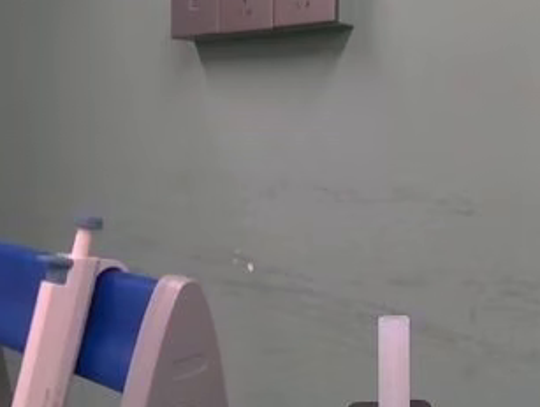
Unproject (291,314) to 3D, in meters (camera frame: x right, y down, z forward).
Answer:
(0.027, 0.132, 0.841)

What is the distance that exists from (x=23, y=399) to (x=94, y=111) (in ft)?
2.266

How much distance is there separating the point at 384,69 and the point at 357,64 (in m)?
0.035

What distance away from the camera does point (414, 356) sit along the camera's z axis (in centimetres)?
73.5

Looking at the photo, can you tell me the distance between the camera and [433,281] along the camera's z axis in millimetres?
716

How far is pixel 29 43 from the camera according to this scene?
3.840 feet

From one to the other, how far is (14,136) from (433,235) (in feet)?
2.586

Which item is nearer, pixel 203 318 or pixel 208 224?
pixel 203 318

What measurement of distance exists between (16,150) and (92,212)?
226mm

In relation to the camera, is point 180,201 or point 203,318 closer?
point 203,318

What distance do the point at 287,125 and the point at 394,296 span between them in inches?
9.44

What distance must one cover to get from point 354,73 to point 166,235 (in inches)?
14.49

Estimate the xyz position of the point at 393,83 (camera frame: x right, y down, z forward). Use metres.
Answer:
(0.133, -0.129, 0.735)

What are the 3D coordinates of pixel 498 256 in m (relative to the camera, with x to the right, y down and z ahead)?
(0.226, 0.052, 0.667)

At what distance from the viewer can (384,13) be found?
2.415 ft

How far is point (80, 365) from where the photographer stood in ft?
1.503

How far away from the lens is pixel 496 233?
66.7 cm

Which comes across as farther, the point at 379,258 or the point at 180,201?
the point at 180,201

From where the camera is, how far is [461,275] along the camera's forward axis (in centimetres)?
69.4

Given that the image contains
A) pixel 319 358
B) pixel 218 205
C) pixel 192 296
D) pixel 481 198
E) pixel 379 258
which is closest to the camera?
pixel 192 296

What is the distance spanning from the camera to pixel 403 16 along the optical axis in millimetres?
720

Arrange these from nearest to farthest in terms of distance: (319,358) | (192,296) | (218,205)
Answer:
(192,296) → (319,358) → (218,205)

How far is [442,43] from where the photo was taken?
694 mm
